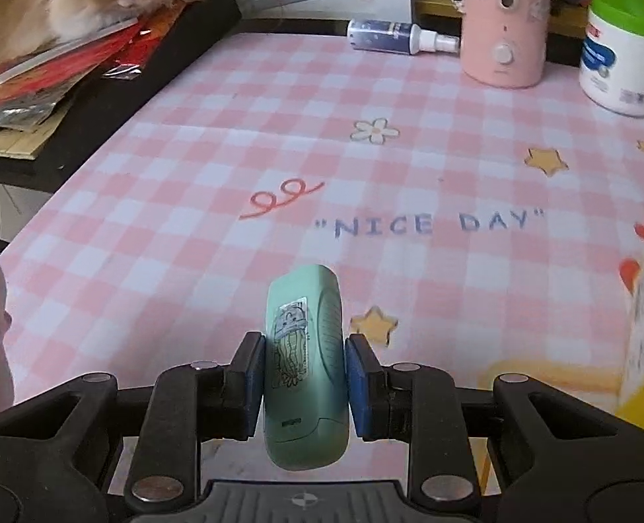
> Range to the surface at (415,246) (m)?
0.317 m
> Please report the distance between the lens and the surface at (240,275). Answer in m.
0.314 m
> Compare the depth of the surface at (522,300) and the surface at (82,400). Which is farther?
The surface at (522,300)
